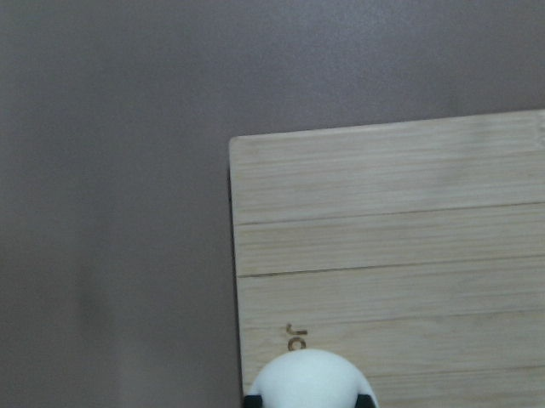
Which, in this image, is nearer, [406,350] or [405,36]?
[406,350]

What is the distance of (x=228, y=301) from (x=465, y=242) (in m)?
0.11

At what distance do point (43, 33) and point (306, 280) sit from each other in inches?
7.40

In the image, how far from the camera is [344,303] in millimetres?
170

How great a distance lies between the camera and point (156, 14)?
206 millimetres

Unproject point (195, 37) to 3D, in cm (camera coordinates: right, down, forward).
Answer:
(-4.0, -8.5, 20.3)

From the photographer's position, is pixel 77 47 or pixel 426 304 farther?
pixel 77 47

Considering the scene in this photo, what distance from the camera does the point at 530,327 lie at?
0.17 metres

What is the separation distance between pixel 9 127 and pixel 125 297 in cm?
10.8

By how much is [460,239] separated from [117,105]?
0.578ft

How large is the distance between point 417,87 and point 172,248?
0.473 feet

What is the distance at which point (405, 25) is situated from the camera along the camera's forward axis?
7.81 inches

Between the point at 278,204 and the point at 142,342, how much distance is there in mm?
93

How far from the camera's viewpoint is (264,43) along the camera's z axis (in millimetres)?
201

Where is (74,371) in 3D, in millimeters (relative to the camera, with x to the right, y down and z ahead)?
(-95, 80, 187)

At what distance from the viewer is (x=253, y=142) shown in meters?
0.18

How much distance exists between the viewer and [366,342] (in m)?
0.17

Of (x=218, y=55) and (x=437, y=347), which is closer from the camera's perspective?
(x=437, y=347)

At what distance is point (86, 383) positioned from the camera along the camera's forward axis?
18.6cm

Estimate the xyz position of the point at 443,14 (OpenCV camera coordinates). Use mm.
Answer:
(85, -95, 198)

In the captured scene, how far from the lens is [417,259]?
0.562ft
